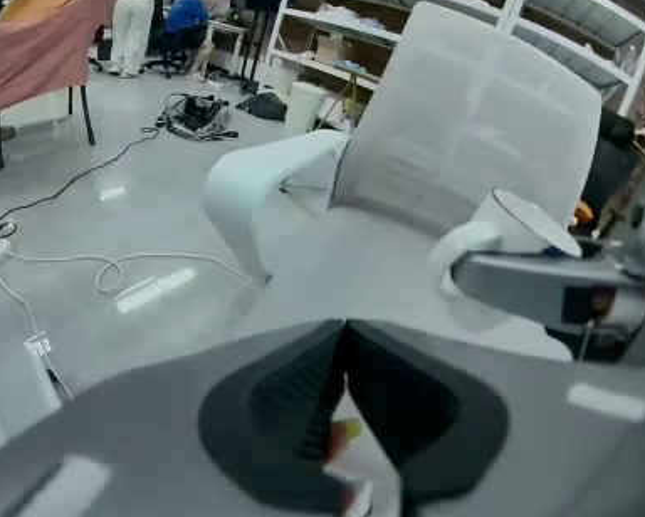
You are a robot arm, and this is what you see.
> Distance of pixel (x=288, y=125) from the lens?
1967 millimetres.
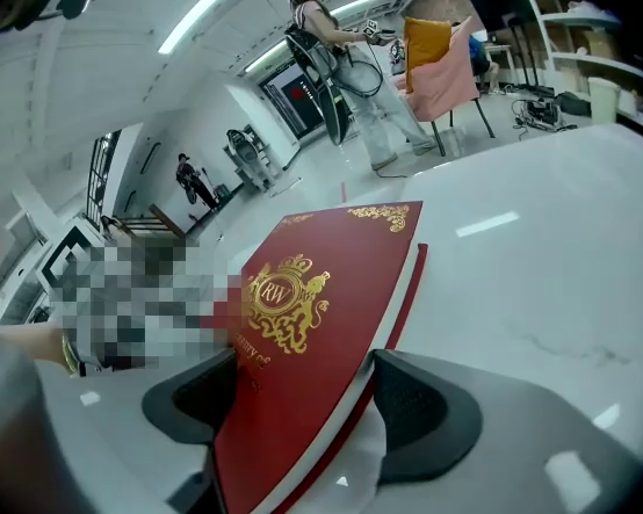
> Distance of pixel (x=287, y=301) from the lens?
122 millimetres.
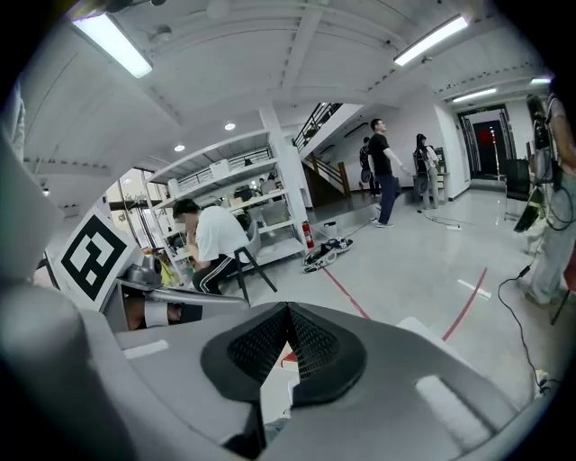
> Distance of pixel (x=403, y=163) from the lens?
2919 millimetres.
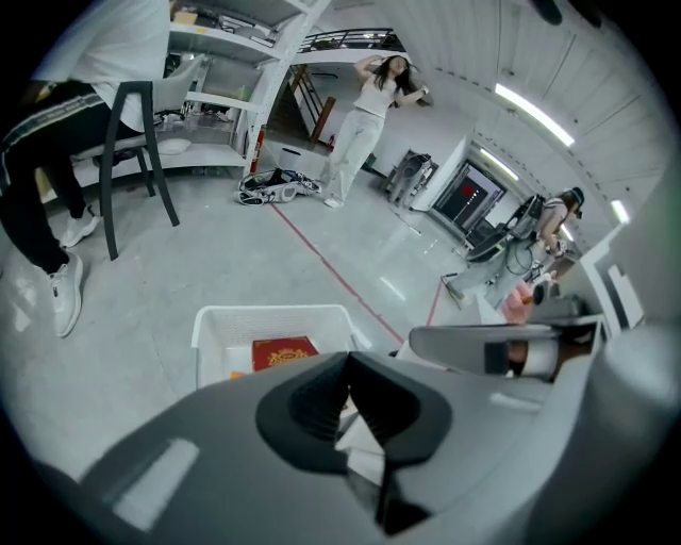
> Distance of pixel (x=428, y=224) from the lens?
3581 millimetres.
